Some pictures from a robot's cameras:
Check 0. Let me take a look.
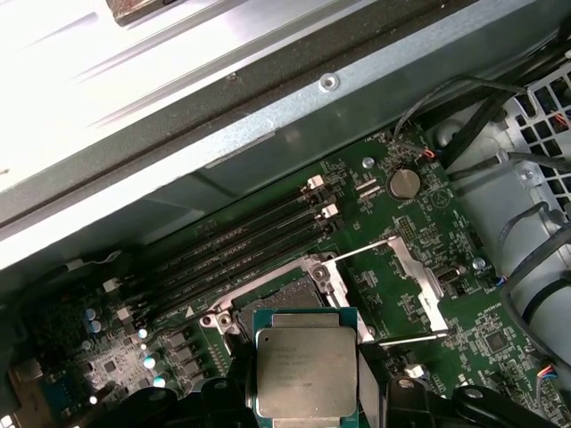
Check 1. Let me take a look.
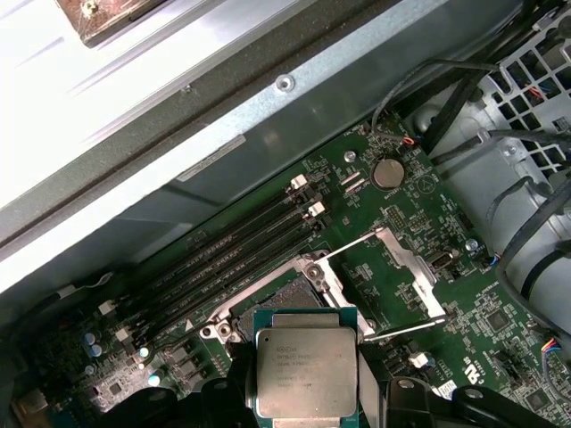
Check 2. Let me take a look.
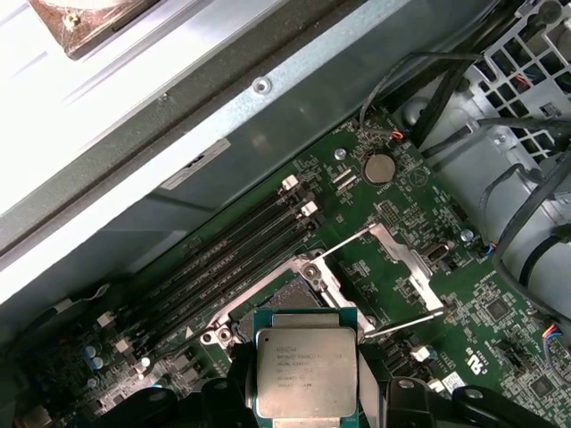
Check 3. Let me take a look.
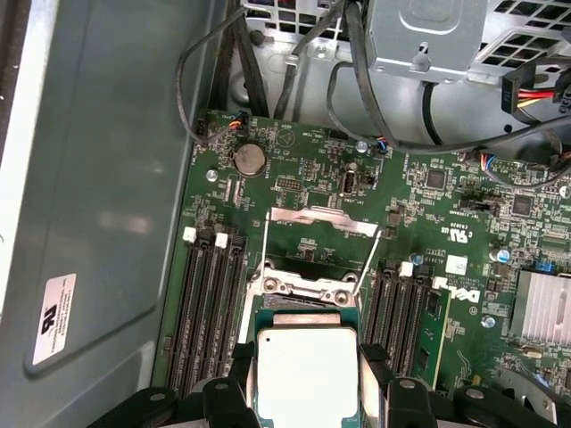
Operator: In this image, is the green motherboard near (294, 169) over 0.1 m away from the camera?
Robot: yes
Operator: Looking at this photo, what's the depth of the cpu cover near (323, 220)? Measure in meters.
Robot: 0.231 m
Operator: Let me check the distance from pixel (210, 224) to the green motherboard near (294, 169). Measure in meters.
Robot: 0.067 m
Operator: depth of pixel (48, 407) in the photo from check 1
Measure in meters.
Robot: 0.223 m
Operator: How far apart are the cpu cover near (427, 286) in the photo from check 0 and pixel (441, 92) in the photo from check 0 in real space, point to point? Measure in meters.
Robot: 0.125 m
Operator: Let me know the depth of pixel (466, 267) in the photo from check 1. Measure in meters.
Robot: 0.237 m
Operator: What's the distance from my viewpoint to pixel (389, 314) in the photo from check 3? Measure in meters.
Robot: 0.226 m
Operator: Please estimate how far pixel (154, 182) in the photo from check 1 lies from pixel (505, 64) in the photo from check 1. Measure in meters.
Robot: 0.228 m
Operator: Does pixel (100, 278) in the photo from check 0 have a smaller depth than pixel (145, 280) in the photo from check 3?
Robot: no
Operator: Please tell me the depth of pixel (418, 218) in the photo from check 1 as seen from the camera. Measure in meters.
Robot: 0.238 m
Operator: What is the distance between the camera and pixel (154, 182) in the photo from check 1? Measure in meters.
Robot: 0.092 m
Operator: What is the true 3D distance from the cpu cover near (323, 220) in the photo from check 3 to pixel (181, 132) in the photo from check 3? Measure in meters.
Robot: 0.105 m
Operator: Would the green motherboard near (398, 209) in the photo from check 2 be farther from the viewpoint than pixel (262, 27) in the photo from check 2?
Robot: yes
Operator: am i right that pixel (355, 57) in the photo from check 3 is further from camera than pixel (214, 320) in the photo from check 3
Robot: no
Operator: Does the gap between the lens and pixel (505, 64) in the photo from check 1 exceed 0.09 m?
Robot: yes
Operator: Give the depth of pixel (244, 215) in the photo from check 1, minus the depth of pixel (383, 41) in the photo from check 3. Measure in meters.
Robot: 0.087 m
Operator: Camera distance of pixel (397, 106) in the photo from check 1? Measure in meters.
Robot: 0.254 m
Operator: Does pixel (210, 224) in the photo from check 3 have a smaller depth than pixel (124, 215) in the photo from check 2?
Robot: no
